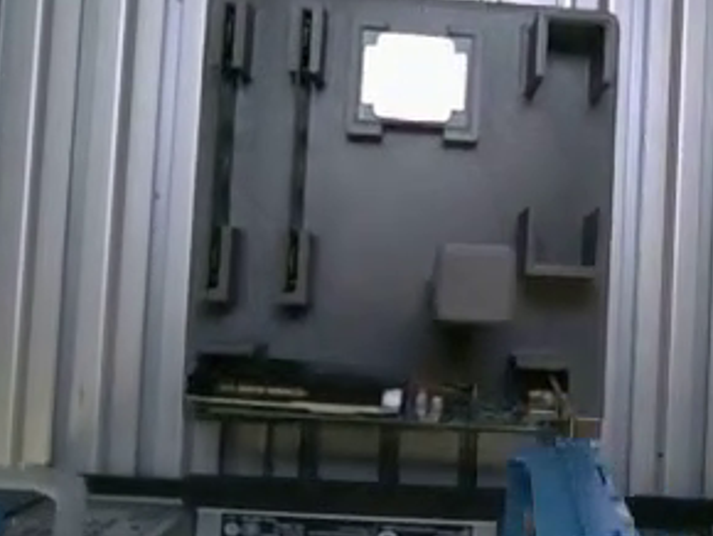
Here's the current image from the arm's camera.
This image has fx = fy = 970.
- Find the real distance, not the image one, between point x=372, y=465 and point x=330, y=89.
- 18.7 cm
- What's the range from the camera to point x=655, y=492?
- 47.7 cm
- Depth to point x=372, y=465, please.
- 48.2 cm
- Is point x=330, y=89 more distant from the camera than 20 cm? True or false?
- true
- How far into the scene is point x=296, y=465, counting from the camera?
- 48.5 cm
